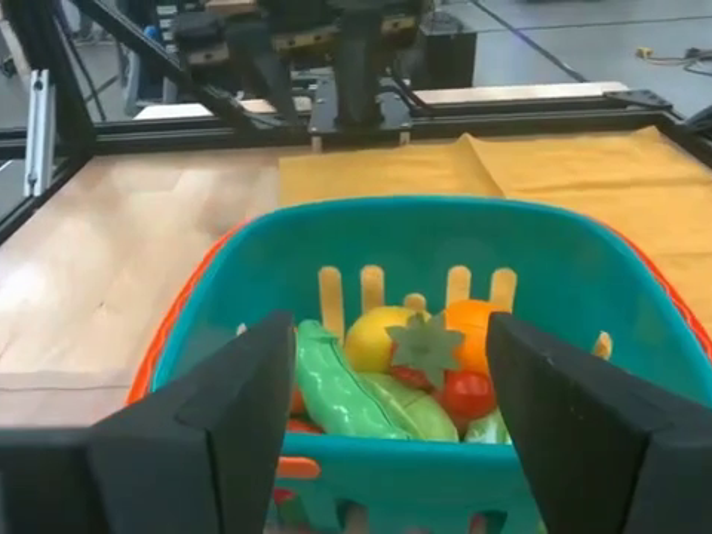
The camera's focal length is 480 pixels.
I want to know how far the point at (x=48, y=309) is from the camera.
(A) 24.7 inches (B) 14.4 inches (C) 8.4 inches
B
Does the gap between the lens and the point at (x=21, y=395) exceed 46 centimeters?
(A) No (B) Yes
A
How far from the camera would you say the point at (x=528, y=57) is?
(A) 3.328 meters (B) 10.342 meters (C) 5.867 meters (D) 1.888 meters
A
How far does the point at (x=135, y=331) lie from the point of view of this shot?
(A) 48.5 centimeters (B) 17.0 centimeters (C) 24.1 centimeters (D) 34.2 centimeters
D
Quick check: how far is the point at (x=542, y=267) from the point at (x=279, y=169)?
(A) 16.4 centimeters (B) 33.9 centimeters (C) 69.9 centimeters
B
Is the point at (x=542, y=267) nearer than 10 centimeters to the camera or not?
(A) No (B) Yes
A
